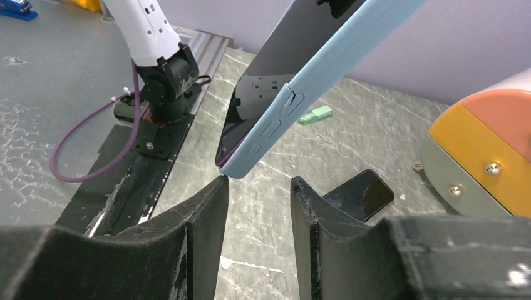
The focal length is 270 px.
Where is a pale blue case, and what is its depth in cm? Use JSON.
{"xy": [381, 15], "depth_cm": 7.2}
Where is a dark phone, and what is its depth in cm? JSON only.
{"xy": [362, 196], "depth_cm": 49.8}
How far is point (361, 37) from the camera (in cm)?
7.6
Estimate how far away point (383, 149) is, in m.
0.59
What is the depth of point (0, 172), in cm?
41.3
